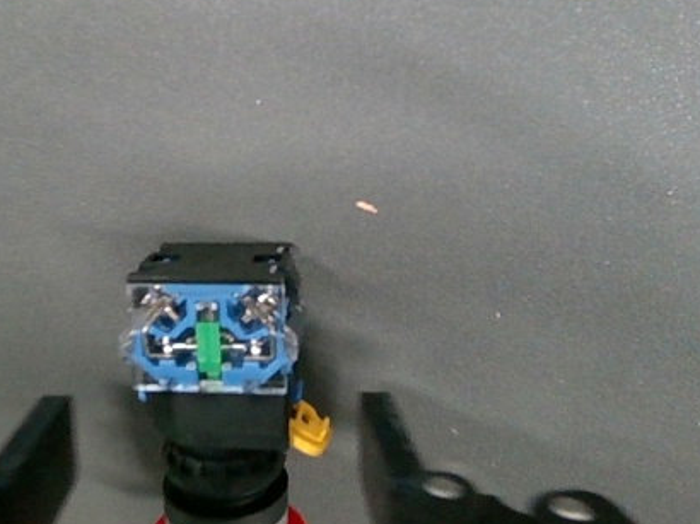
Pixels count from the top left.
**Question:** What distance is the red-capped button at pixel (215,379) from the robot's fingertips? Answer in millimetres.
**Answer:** 40 mm

